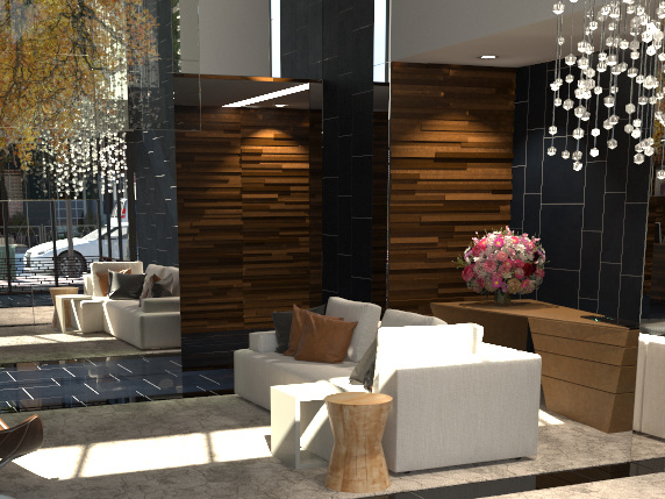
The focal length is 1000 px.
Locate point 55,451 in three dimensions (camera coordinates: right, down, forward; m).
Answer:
(-1.85, 1.33, 6.48)

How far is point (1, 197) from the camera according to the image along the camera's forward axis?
26.6ft

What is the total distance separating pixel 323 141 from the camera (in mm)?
10314

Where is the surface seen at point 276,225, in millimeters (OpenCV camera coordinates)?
(-740, -297, 13296)

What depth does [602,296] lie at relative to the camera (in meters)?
8.52

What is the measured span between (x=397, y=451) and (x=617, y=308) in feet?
10.6

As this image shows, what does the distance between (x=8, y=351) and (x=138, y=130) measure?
2.36m

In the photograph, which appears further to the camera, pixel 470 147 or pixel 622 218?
pixel 470 147

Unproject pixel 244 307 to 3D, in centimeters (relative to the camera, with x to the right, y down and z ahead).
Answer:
(-115, 76, 1315)

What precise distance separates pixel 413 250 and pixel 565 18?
9.04 feet

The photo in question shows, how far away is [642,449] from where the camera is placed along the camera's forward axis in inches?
245

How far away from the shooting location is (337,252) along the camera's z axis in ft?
33.0

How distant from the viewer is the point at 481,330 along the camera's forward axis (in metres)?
6.36

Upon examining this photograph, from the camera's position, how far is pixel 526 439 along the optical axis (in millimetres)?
6269

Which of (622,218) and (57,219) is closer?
(622,218)

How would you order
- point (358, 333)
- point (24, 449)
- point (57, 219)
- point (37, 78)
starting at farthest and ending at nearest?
point (57, 219)
point (37, 78)
point (358, 333)
point (24, 449)

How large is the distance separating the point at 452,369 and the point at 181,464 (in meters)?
1.79

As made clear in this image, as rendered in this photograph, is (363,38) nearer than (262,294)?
Yes

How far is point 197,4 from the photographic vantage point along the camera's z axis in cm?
877

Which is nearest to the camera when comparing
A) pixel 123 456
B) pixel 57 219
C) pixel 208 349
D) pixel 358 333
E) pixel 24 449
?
pixel 24 449

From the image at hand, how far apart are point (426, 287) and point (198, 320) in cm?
444

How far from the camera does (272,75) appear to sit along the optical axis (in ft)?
33.1

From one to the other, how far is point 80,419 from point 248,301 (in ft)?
18.9
